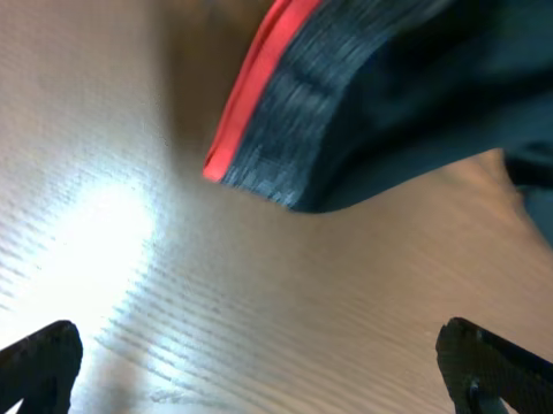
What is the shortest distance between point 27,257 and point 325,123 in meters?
0.16

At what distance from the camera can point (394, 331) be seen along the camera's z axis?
232mm

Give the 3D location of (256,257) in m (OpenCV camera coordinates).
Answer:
(-0.011, 0.027, 0.200)

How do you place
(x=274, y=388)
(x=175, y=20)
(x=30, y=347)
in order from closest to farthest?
(x=30, y=347)
(x=175, y=20)
(x=274, y=388)

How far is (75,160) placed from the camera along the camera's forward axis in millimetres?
169

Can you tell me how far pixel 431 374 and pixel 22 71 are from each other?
0.933ft

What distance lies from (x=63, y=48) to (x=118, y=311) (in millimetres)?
129

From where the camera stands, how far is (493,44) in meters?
0.19

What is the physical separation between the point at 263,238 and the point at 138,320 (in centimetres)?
8.0

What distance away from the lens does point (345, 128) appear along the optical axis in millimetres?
185

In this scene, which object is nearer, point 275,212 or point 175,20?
point 175,20

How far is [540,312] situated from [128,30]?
0.959 feet

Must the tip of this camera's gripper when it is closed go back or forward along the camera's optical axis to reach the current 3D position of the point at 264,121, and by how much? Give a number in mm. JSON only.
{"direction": "forward", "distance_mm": 76}

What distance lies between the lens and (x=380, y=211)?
20.6 cm

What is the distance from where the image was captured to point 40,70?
6.12 inches

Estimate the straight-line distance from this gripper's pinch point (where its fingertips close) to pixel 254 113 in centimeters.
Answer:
10.6

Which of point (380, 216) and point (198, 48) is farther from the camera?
point (380, 216)

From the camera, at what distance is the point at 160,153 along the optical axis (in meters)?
0.17

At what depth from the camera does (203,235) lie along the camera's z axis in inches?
7.52

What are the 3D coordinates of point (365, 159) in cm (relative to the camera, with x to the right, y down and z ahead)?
(4.6, -2.5, 19.5)

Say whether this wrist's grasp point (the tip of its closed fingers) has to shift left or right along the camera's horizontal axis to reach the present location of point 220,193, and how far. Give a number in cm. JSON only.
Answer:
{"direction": "left", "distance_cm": 2.3}

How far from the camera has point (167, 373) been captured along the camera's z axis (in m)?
0.21

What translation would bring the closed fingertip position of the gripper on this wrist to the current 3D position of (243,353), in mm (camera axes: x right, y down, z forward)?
(-14, 51, 121)

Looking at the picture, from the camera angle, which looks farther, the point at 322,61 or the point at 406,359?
the point at 406,359

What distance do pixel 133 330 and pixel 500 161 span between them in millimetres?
222

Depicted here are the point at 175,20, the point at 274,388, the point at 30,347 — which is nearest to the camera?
the point at 30,347

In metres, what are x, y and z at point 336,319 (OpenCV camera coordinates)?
(0.035, 0.066, 0.221)
